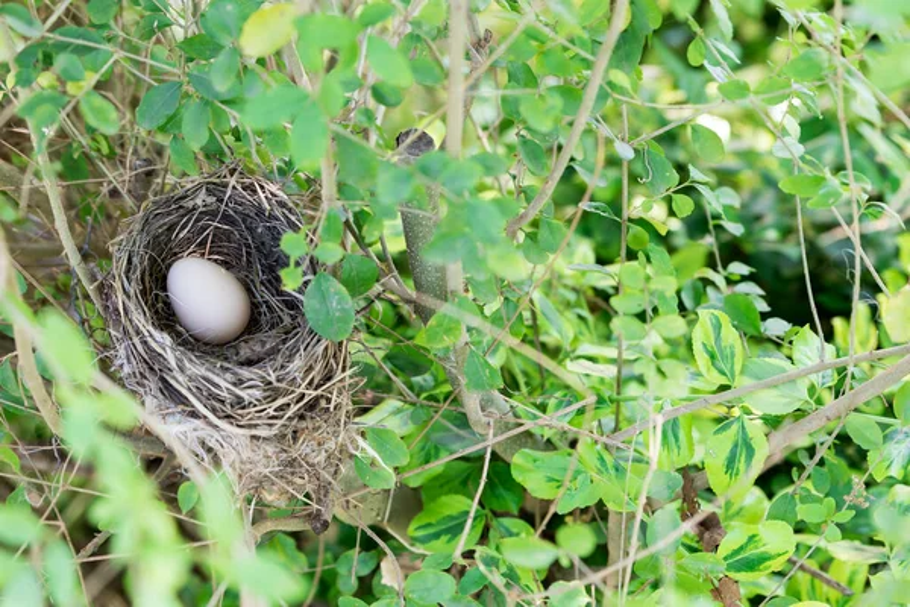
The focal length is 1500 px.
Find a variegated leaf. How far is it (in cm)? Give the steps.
Position in the image: (734, 456)
Edge pixels: (724, 493), (745, 418)
Size in pixels = sqrt((745 - 724)^2 + (493 - 418)^2) = 78 px
True size: about 2.7 cm
Distance from the camera = focal length * true size / size in pixels = 1500 * 2.7 / 78 = 51.9 cm
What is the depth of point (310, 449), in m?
0.50
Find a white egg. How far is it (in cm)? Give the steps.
Position in the image: (208, 299)
Edge pixels: (175, 263), (238, 334)
Size in pixels = sqrt((238 - 175)^2 + (334 - 263)^2) = 95 px
True size: about 3.6 cm
Distance from the camera = focal length * true size / size in pixels = 1500 * 3.6 / 95 = 56.8 cm
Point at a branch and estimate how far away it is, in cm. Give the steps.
Position in the image: (420, 226)
Edge pixels: (411, 129), (428, 320)
Size in pixels = sqrt((428 - 411)^2 + (320 - 129)^2) = 192 px
True size: about 6.4 cm
Distance from the camera = focal length * true size / size in pixels = 1500 * 6.4 / 192 = 50.0 cm
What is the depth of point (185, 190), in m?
0.54
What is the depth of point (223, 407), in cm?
49.6
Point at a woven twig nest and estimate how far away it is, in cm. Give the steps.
Position in the image: (246, 375)
Edge pixels: (167, 196), (316, 527)
Size in pixels = sqrt((316 - 167)^2 + (527 - 196)^2) = 363 px
True size: about 12.3 cm
Distance from the camera = focal length * true size / size in pixels = 1500 * 12.3 / 363 = 50.8 cm
